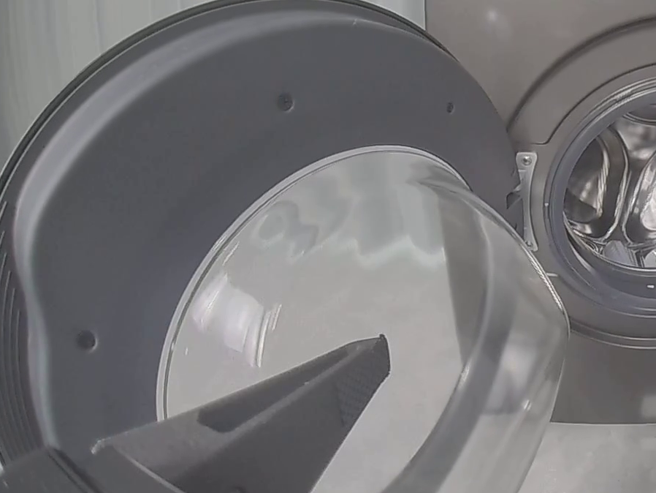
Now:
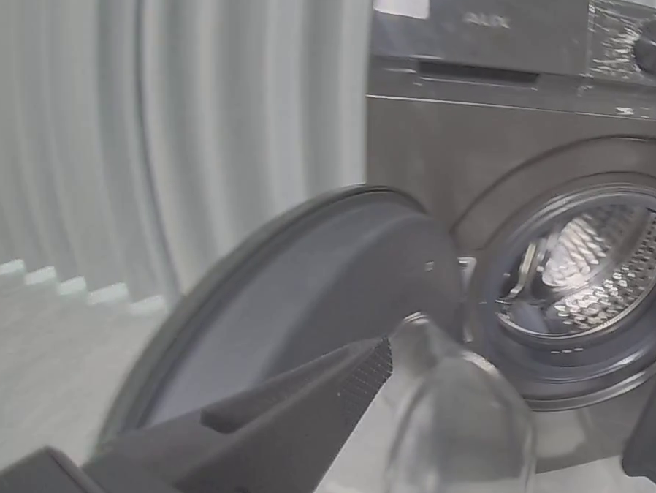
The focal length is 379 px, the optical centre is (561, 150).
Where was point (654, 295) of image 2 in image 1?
out of view
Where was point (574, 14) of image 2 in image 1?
out of view
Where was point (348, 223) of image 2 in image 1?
[337, 4]
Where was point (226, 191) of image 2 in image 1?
hidden
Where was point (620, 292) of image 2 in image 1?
out of view
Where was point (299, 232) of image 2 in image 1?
out of view
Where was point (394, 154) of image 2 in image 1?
[452, 39]
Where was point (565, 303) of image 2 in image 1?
out of view
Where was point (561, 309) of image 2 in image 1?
out of view
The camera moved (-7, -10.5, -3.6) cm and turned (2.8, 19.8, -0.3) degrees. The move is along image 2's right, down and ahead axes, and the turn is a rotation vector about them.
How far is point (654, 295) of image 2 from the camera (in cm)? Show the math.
Same point in image 1: out of view, so can't triangulate
Depth by eye ≈ 60.1 cm
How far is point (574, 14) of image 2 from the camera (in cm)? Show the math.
Same point in image 1: out of view, so can't triangulate
Depth by eye ≈ 37.5 cm
